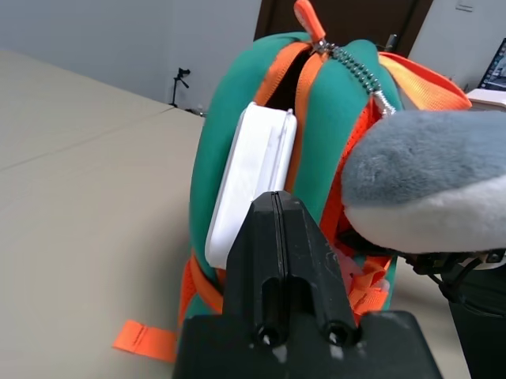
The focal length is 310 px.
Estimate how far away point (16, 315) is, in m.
0.25
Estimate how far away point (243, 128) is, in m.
0.17
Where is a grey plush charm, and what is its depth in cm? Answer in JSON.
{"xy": [424, 178], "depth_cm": 13.3}
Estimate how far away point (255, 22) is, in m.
2.11
